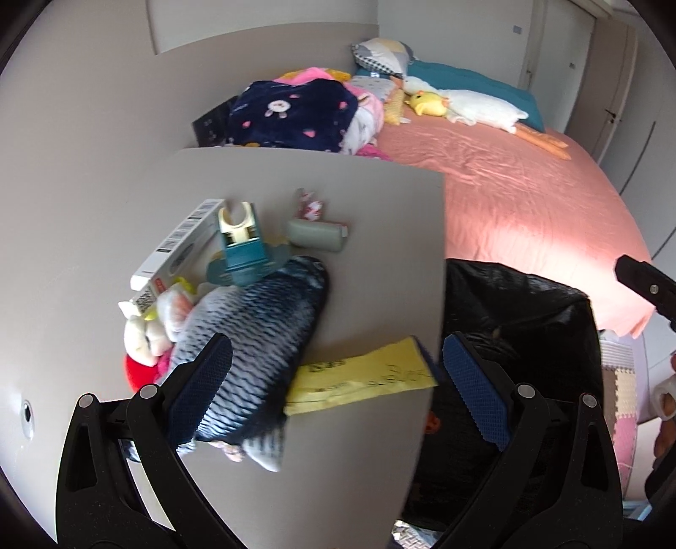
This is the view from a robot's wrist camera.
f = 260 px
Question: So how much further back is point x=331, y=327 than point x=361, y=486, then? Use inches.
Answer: roughly 2.9 inches

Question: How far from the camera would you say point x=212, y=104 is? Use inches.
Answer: roughly 17.7 inches

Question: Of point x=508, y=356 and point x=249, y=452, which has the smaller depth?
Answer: point x=249, y=452

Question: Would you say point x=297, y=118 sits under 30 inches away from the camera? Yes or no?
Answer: yes

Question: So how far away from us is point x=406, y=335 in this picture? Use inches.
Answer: roughly 8.1 inches

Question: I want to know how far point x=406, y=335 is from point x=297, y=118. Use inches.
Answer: roughly 17.7 inches

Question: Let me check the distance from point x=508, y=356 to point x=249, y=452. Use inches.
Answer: roughly 20.7 inches

